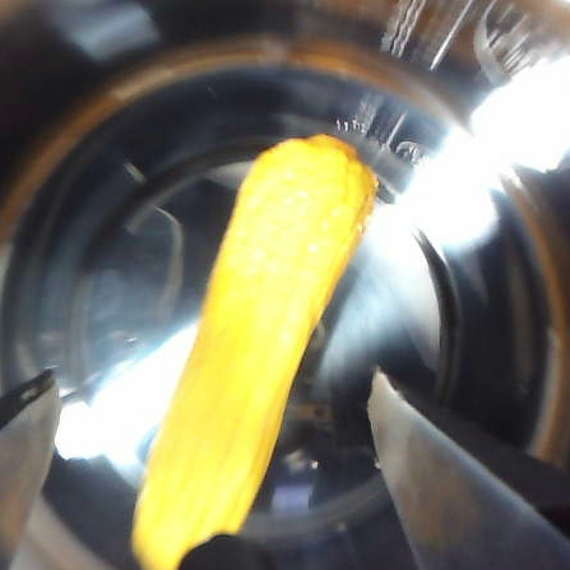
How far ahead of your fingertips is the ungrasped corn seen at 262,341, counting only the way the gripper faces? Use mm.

19 mm.

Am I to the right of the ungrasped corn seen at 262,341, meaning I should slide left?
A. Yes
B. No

B

